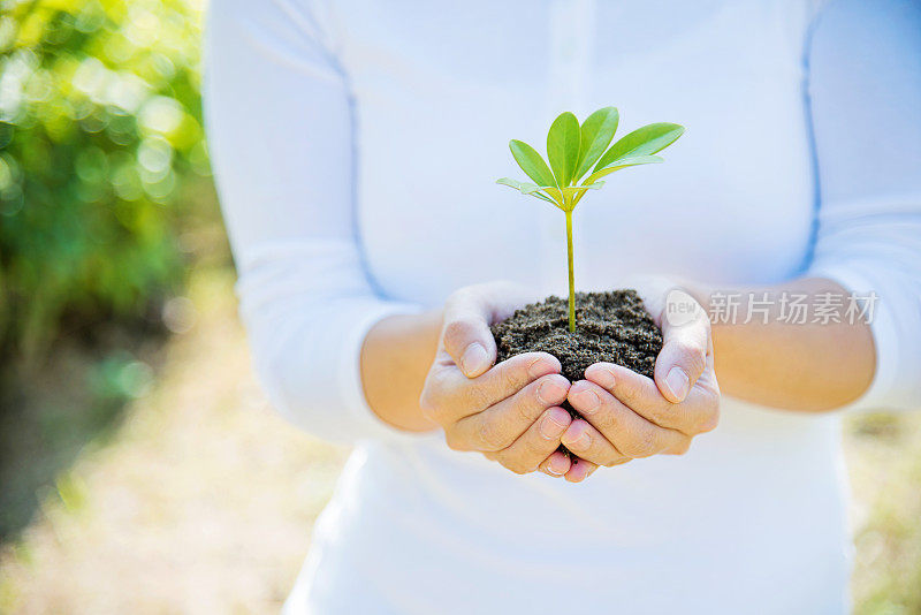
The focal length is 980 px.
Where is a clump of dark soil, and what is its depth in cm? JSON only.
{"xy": [591, 336], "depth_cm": 51.8}
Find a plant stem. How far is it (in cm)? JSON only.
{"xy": [570, 274], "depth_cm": 49.4}
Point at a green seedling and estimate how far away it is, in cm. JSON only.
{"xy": [581, 160], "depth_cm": 48.7}
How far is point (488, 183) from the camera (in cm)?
58.8
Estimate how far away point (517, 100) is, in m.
0.583
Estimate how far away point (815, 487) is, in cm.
62.0
